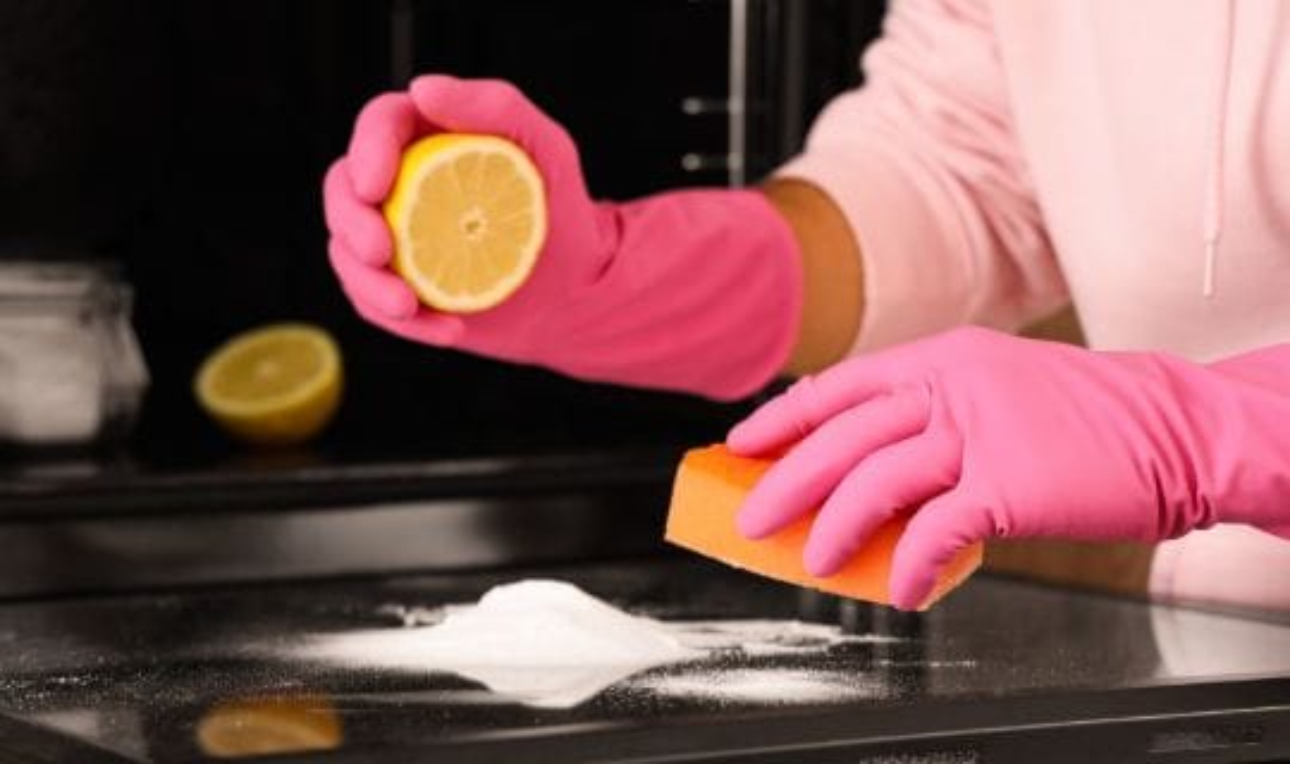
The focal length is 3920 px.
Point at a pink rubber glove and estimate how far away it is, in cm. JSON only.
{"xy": [588, 263], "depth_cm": 154.8}
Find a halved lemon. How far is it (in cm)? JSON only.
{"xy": [467, 220], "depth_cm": 146.9}
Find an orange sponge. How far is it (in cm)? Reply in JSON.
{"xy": [782, 550], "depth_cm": 128.9}
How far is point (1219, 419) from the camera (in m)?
1.29
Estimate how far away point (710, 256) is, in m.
1.58
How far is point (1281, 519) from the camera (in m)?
1.30
